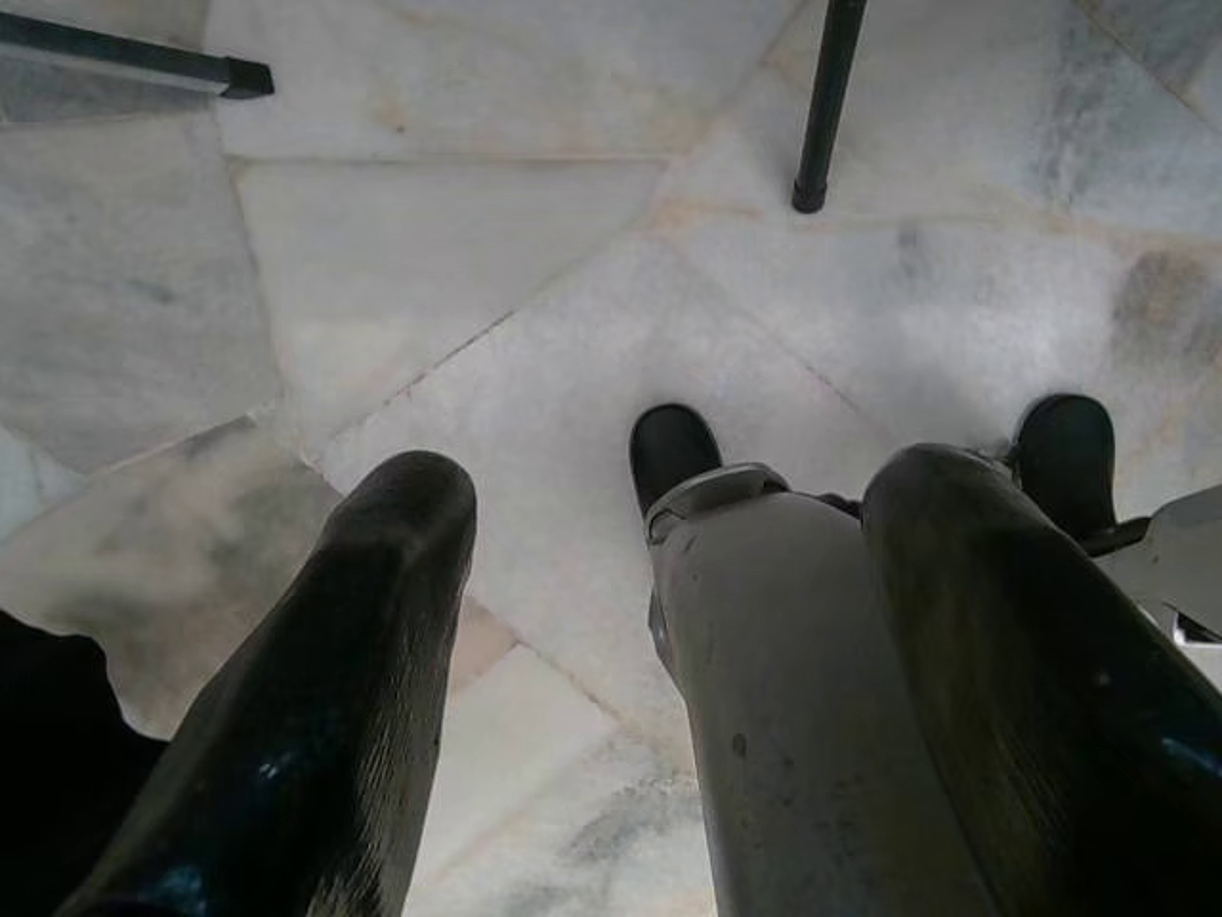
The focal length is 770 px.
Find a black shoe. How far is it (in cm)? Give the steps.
Pixel: (673, 449)
Edges: (632, 471), (707, 424)
Size in pixels = sqrt((707 - 632)**2 + (471 - 424)**2) = 89 px
True size ~ 6.7 cm
Depth = focal length * true size / size in pixels = 770 * 6.7 / 89 = 58.0 cm
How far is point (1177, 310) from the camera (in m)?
0.57
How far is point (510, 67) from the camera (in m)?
0.56
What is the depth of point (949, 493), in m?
0.09
